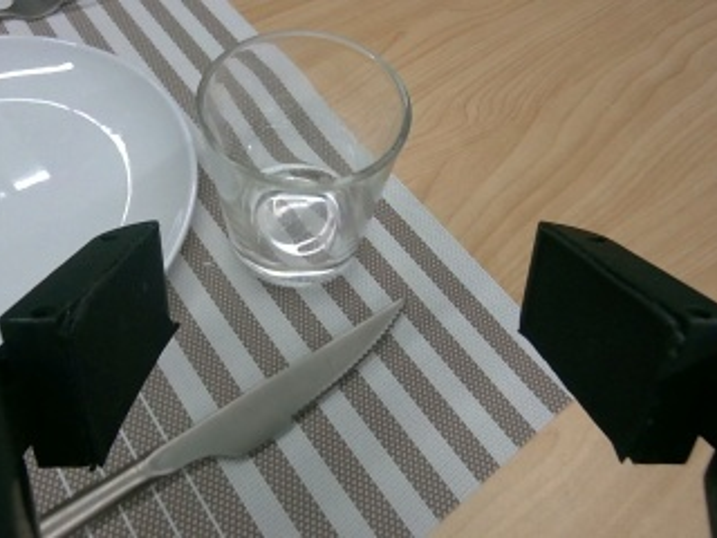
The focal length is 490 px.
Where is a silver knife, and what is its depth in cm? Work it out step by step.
Position in the image: (256, 418)
Edges: (218, 411), (244, 453)
Size in the image = sqrt((244 - 218)**2 + (453 - 411)**2) = 49 px
Actual size ~ 1.9 cm
Depth = focal length * actual size / size in the image = 490 * 1.9 / 49 = 19.0 cm
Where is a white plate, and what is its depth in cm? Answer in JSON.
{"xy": [19, 149], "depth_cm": 24.8}
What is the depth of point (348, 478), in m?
0.19
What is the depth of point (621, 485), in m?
0.20
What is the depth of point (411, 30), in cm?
32.0
